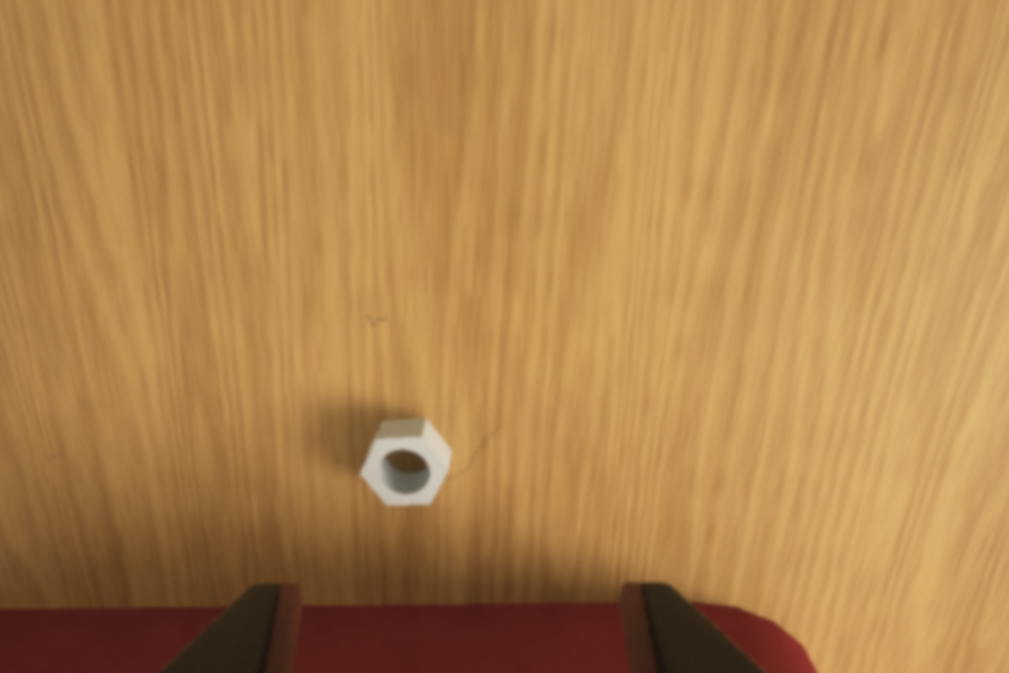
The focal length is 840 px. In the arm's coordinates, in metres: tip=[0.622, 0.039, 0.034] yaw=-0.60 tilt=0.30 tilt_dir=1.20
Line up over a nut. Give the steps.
Nut: pixel (399, 481)
Spot straight below the gripper: (482, 381)
Offset right in the picture ≈ -0.018 m
Offset up in the picture ≈ -0.022 m
Picture right, in the arm's axes = (cos(yaw), sin(yaw)) = (cos(-0.60), sin(-0.60)) = (0.825, -0.565)
Picture up, in the arm's axes = (-sin(yaw), cos(yaw)) = (0.565, 0.825)
Move = offset right × picture right + offset up × picture up = -0.018 × (0.825, -0.565) + (-0.022) × (0.565, 0.825) = (-0.027, -0.008) m
New position = tip + move = (0.622, 0.039) + (-0.027, -0.008) = (0.595, 0.031) m
Length of the move = √((-0.027)² + (-0.008)²) = 0.028 m
Already lined up (within 0.02 m)? 0.028 ≥ 0.02, so no
